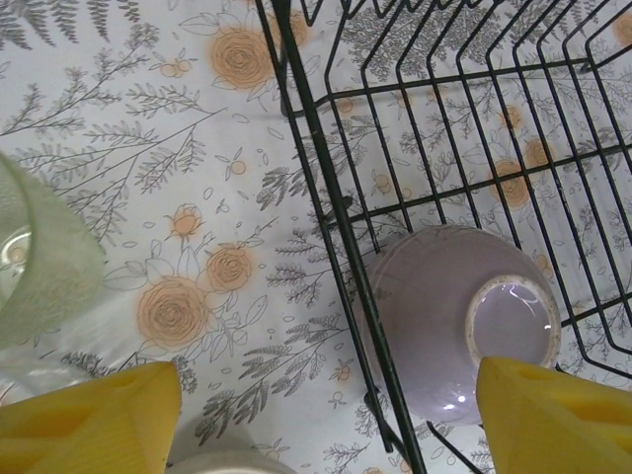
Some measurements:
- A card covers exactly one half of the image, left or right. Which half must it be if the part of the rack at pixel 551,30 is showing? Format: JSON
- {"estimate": "left"}
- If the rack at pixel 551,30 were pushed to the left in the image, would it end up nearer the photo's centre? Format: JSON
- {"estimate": "yes"}
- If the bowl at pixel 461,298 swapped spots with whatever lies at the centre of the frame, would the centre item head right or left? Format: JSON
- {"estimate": "right"}
